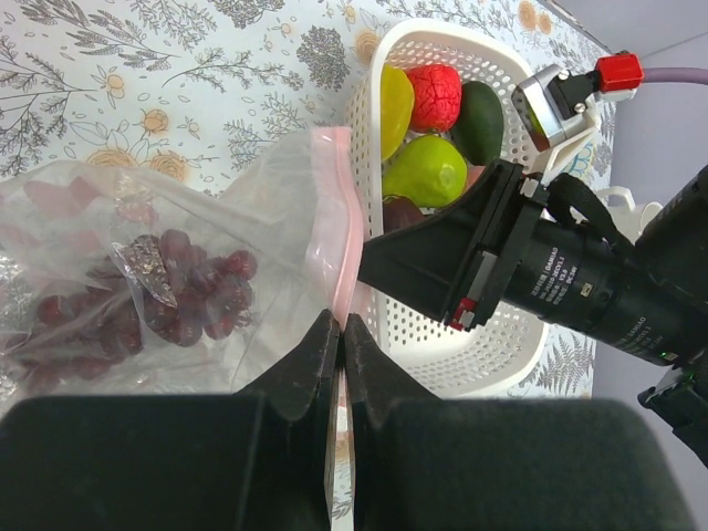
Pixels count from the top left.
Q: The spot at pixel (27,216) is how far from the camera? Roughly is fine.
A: around 28 cm
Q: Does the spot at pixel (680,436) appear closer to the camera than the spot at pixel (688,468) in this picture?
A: yes
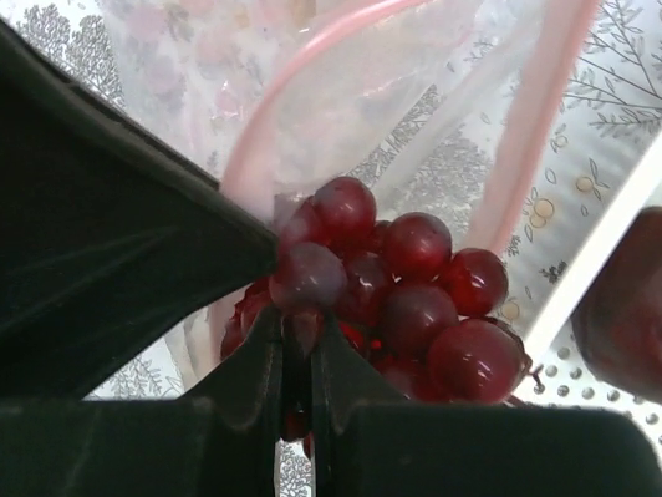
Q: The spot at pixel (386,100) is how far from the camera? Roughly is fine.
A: around 29 cm
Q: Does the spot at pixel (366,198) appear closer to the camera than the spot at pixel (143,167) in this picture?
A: no
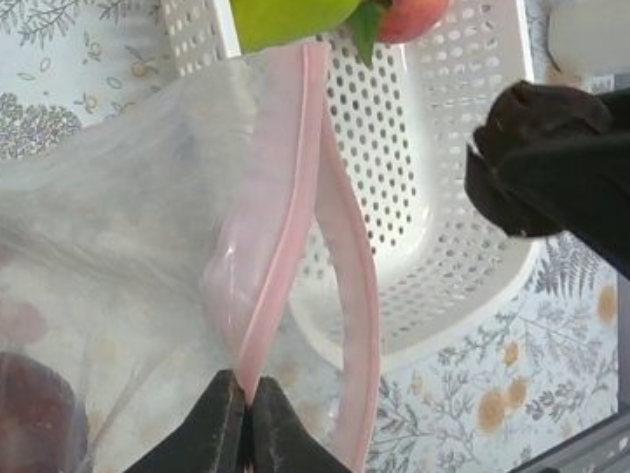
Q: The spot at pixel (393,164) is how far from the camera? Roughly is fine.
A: around 51 cm
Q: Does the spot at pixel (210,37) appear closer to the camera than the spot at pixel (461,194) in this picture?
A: yes
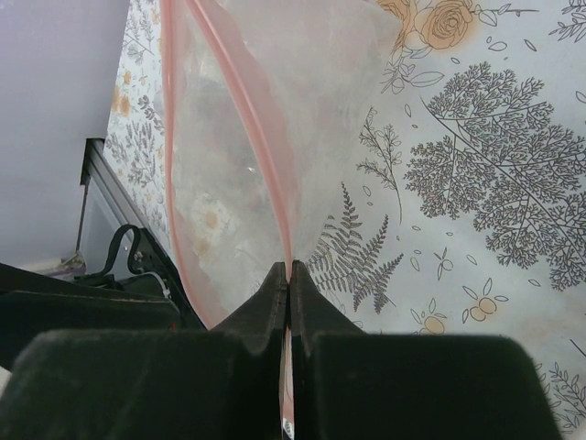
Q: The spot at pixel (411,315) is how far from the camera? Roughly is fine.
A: around 24 cm
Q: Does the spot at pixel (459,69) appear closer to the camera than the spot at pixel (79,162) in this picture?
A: yes
